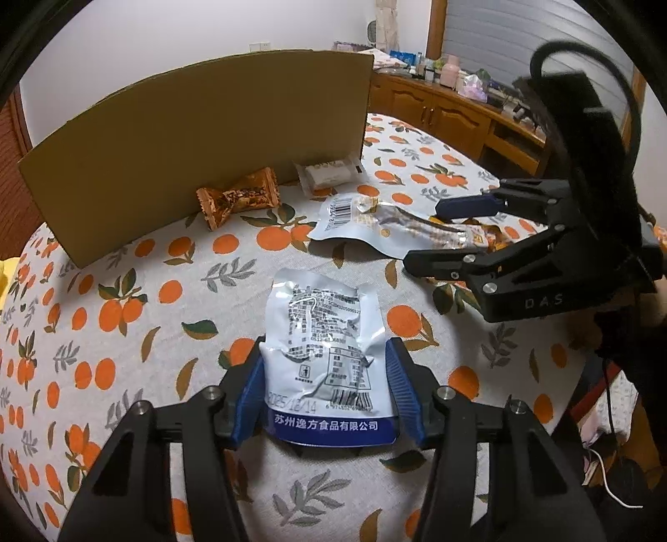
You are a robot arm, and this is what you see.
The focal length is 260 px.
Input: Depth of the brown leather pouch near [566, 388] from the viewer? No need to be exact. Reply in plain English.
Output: I don't see a brown leather pouch.
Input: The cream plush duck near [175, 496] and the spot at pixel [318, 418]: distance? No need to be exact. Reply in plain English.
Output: This image doesn't seem to have a cream plush duck in it.
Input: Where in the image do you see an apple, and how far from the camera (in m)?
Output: I don't see any apple in this image.
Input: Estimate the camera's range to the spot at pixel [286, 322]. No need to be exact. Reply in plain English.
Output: The distance between the lens and the spot at pixel [286, 322] is 0.11 m.
